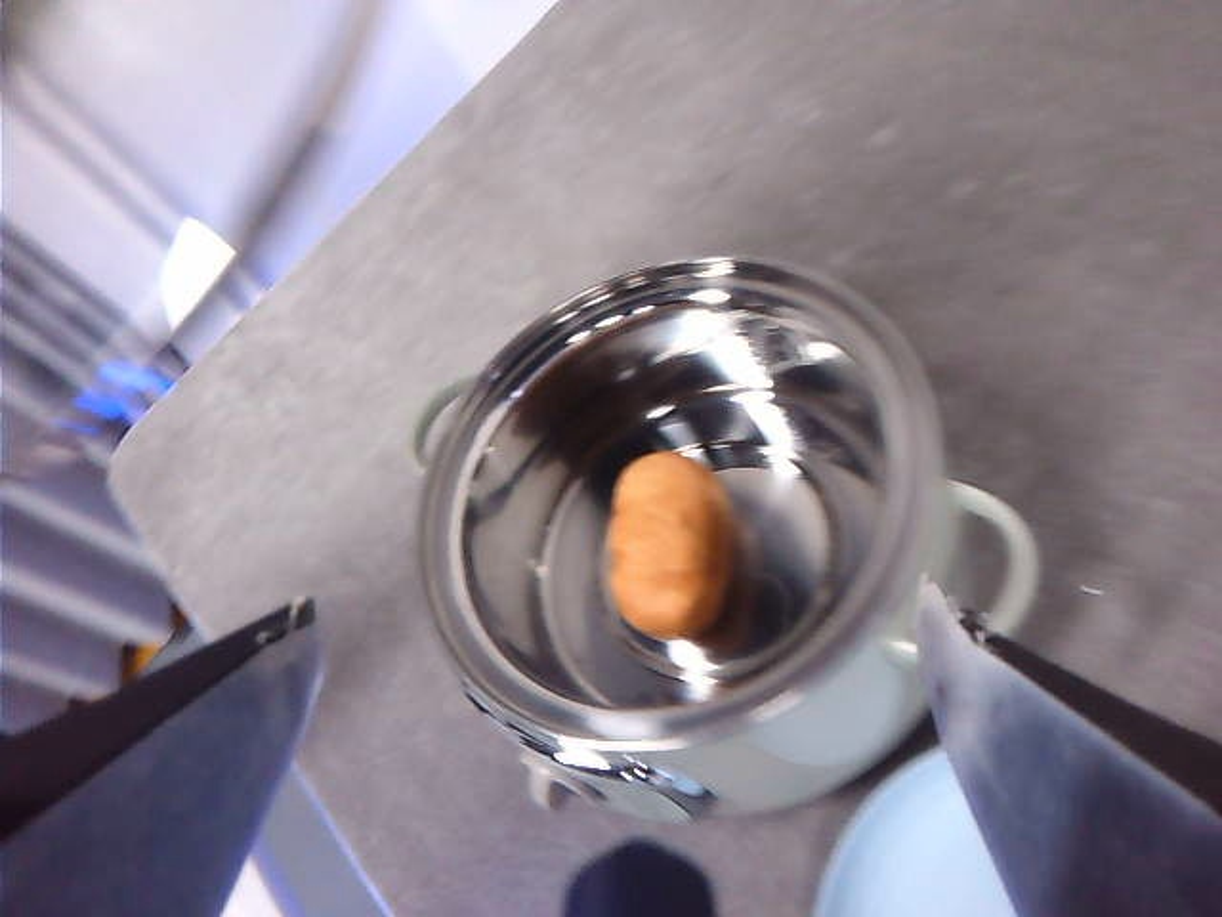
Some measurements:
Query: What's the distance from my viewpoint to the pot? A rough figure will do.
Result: 13 inches.
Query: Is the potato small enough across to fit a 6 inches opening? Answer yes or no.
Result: Yes.
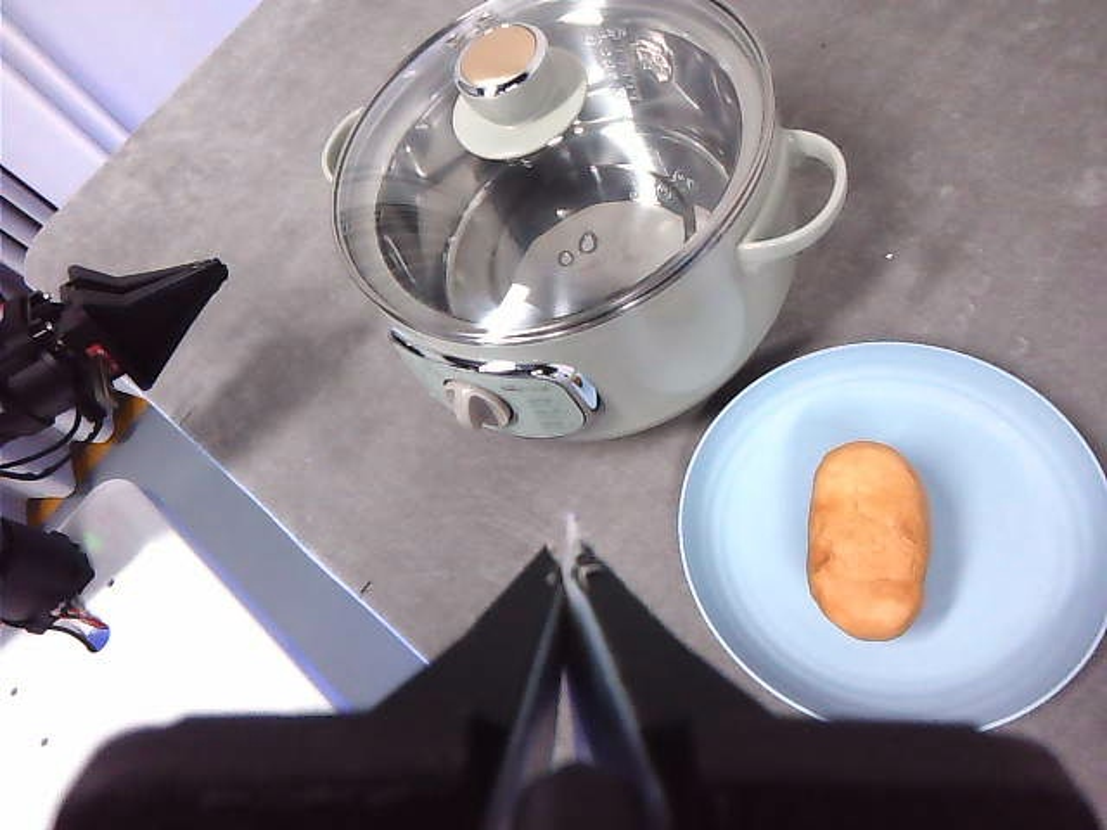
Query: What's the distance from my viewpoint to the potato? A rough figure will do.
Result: 14 inches.
